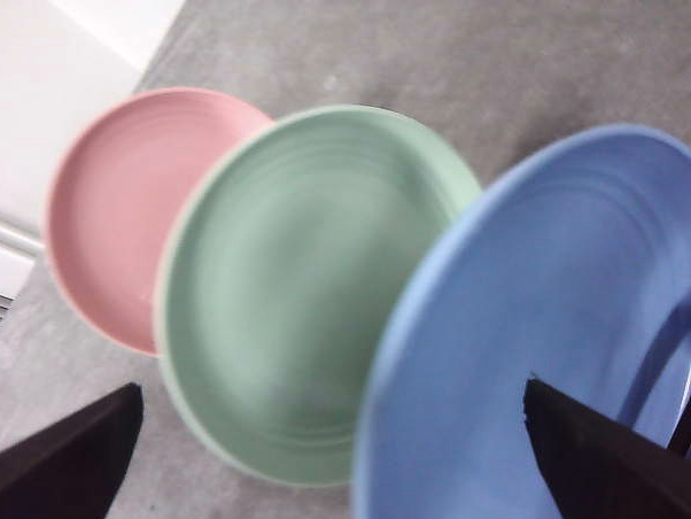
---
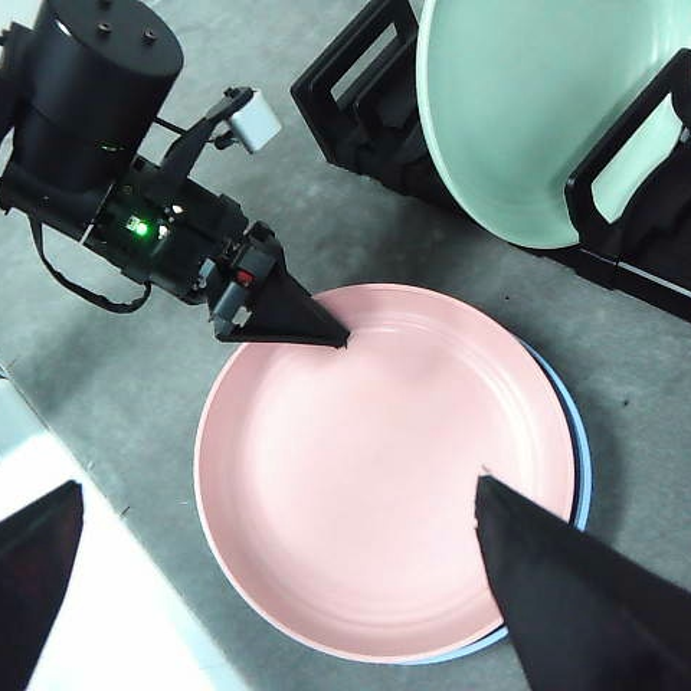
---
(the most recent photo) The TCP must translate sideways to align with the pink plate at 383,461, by 62 millimeters to the right.
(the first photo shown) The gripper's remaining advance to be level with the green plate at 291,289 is 149 millimeters.
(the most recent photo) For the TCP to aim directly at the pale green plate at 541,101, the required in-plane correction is 150 millimeters to the right and 66 millimeters up.
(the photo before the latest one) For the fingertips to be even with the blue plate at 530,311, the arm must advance 60 millimeters.
